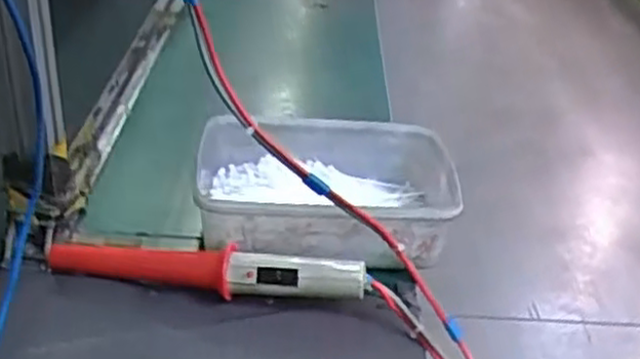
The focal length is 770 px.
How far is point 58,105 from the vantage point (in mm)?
643

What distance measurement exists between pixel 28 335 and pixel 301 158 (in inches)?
12.43

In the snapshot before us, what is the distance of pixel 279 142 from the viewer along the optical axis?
2.457ft

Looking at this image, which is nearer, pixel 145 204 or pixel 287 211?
pixel 287 211

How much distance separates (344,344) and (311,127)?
24.9 centimetres

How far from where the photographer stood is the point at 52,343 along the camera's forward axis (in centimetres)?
56.1

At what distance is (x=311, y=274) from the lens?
1.925ft

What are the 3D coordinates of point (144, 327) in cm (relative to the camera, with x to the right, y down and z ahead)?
(-13.1, 11.1, 57.8)

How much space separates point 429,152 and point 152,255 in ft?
0.969

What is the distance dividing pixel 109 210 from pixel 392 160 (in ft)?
0.913

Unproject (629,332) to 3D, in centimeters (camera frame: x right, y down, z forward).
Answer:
(70.6, 35.0, 175.8)

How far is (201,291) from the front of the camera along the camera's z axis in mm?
607

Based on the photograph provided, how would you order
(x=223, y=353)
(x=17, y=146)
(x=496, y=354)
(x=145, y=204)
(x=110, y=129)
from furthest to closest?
(x=496, y=354)
(x=110, y=129)
(x=145, y=204)
(x=17, y=146)
(x=223, y=353)

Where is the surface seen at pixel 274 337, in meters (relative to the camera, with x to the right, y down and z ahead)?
(-0.034, 0.119, 0.581)

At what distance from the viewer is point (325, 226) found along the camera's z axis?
63.1 cm

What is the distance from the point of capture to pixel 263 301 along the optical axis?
605mm

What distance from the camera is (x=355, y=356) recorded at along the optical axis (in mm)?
569

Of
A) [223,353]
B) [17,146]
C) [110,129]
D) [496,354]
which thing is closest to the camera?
[223,353]

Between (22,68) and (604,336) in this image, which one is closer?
(22,68)

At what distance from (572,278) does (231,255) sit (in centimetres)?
159.9

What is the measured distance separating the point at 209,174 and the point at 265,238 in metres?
0.127

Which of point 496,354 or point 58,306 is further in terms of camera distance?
point 496,354

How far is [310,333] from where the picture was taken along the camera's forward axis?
0.585 metres
